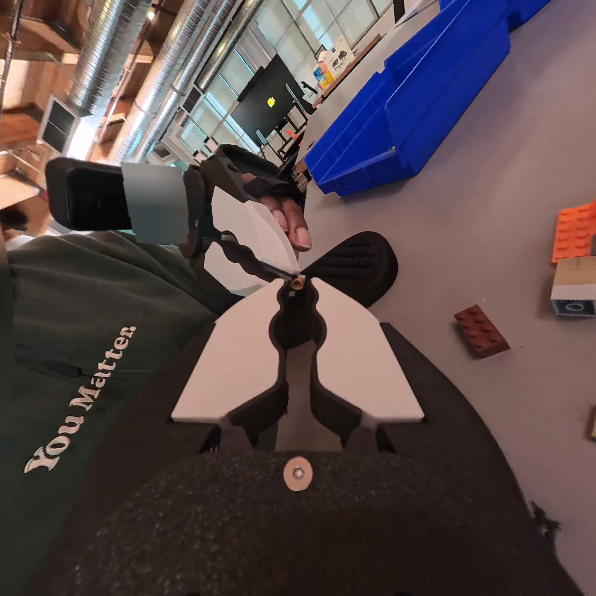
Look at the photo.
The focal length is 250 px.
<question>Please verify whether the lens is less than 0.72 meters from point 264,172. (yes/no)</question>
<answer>No</answer>
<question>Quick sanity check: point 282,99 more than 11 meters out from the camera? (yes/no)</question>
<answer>No</answer>
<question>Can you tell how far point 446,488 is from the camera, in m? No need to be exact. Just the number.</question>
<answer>0.05</answer>
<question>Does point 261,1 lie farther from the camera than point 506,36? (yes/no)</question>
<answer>Yes</answer>
